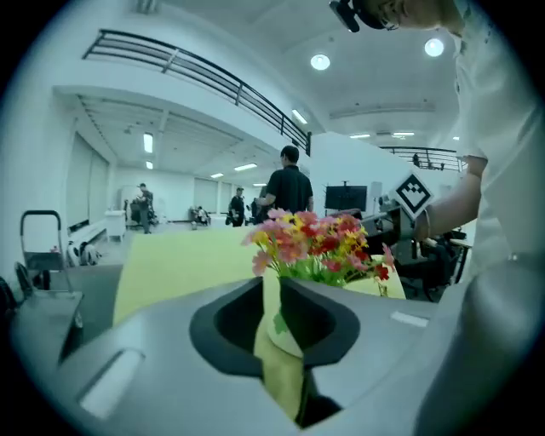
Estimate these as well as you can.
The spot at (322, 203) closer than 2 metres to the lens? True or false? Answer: false
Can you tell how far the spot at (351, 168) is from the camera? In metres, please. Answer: Maybe 3.570 metres.
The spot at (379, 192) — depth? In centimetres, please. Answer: It's roughly 277.2 centimetres from the lens.
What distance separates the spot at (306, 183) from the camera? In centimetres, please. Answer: Depth: 126.8 centimetres.
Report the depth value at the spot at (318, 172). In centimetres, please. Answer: 429.5 centimetres.
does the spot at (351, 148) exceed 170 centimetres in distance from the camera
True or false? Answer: true
